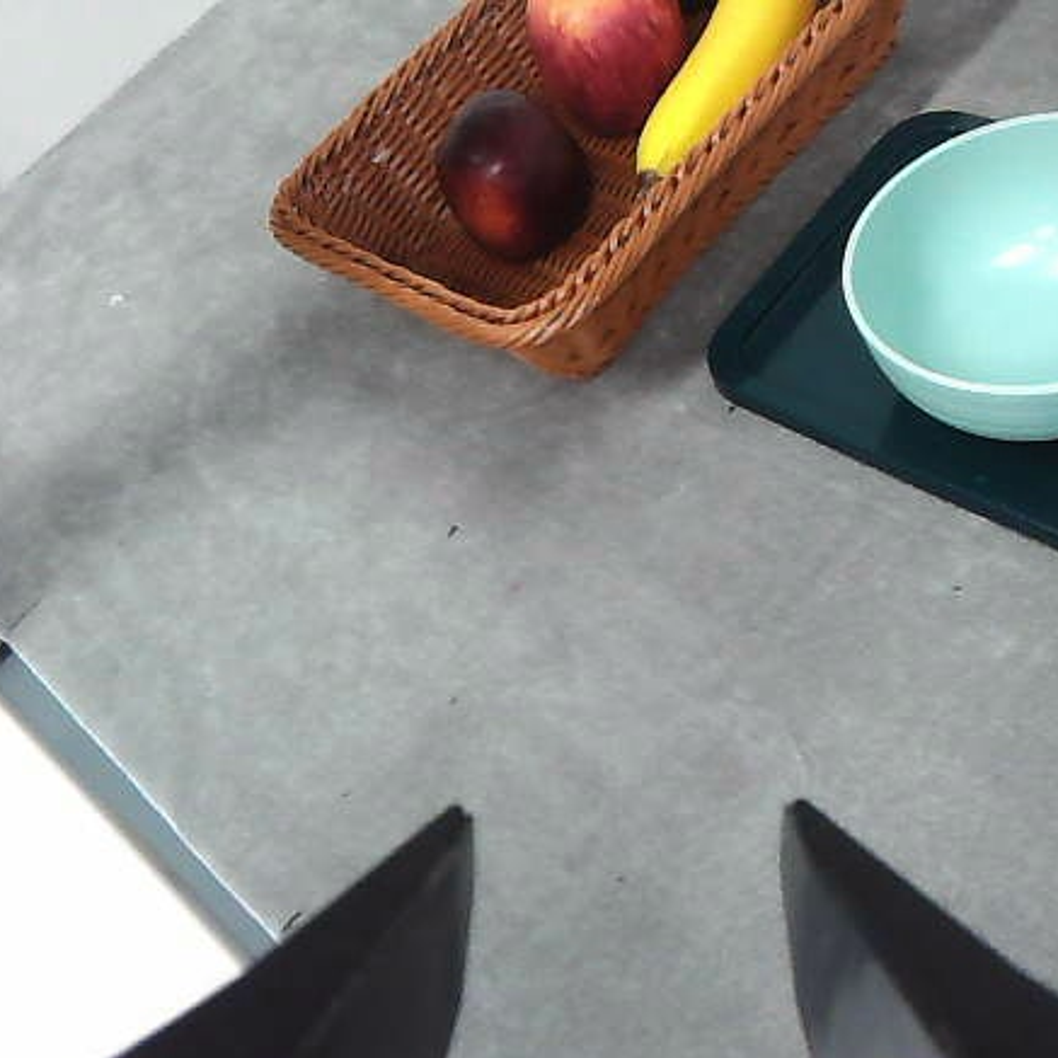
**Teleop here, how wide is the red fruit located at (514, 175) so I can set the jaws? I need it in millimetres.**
Something like 67 millimetres.

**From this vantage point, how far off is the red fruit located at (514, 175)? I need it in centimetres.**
Approximately 46 centimetres.

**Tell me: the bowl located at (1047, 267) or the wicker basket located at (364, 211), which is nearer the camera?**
That would be the bowl.

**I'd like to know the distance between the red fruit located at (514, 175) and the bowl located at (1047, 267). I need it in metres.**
approx 0.22 metres

